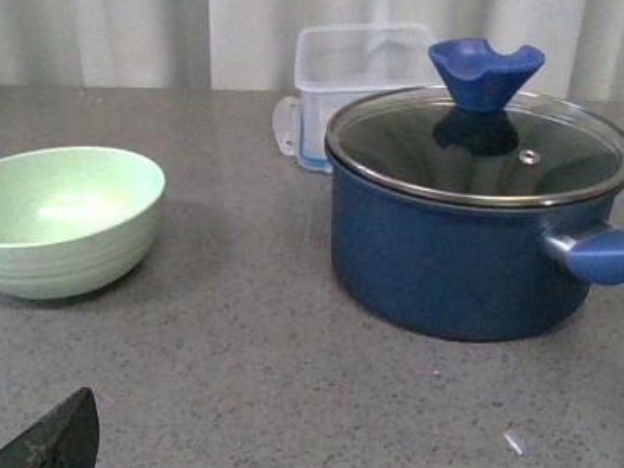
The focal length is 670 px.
What's the horizontal offset of the green bowl at (44, 224) from the tool tip in this view?
A. 7 in to the right
B. 7 in to the left
B
Tell me the along-axis distance from the gripper's tips to the green bowl at (44, 224).
A. 13 in
B. 6 in
A
